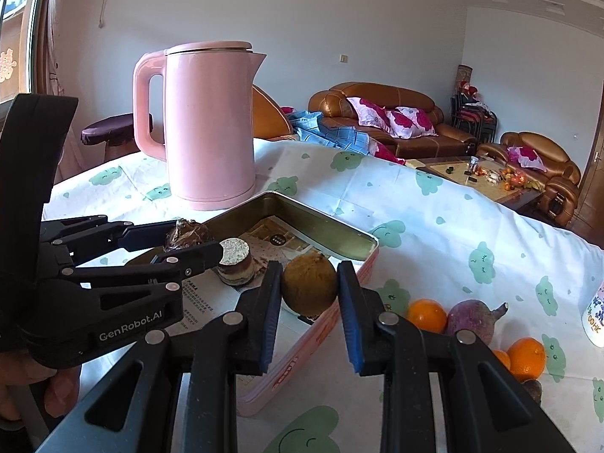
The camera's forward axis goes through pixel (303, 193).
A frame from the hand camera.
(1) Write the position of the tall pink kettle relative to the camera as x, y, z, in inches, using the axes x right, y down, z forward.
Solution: (-5.1, -2.4, 12.7)
